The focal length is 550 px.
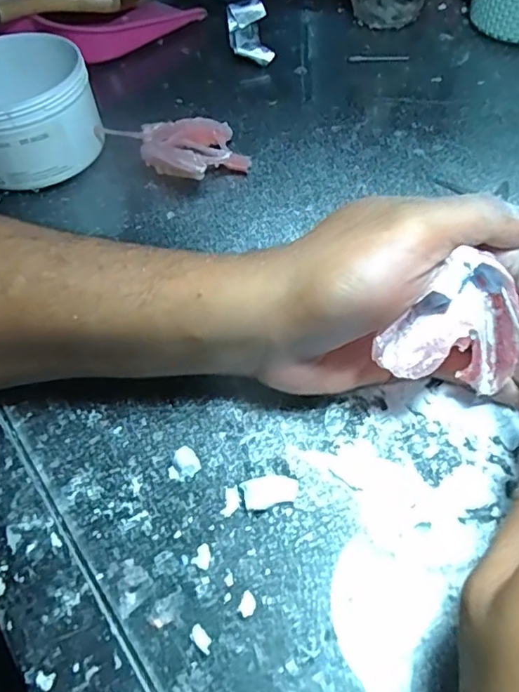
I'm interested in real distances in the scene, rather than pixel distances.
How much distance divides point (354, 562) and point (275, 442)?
0.06m

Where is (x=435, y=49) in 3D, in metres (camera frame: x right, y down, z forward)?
(0.145, -0.243, 0.427)

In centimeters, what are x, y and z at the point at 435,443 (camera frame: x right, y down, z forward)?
(7.4, 4.0, 23.6)

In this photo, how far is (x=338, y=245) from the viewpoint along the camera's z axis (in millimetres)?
199

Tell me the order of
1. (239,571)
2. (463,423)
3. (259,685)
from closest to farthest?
(259,685) < (239,571) < (463,423)

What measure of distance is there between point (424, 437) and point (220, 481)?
8.8 centimetres

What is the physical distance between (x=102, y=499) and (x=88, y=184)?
21.1cm

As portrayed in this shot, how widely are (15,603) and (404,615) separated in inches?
5.53

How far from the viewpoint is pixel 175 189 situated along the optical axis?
0.34 meters

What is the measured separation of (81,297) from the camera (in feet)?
0.69

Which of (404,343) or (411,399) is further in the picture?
(411,399)

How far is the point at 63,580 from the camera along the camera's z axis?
219 millimetres

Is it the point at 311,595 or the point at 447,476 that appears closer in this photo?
the point at 311,595

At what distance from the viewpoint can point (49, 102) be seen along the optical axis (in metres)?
0.31

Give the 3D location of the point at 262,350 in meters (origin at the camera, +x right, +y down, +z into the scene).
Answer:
(0.001, 0.001, 0.216)

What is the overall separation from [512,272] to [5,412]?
0.753ft

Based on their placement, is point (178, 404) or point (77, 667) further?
point (178, 404)

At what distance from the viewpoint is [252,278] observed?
20.9 centimetres

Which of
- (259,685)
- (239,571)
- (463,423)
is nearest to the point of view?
(259,685)

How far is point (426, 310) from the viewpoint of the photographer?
21.5 centimetres

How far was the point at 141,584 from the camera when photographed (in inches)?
8.47

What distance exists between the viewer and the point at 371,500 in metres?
0.23

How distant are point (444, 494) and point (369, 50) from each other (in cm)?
36.8
